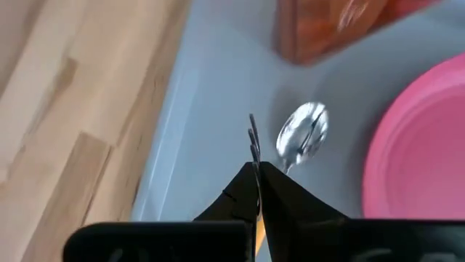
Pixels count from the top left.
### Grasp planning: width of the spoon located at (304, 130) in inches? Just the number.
1.6

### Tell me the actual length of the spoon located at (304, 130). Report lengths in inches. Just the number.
2.7

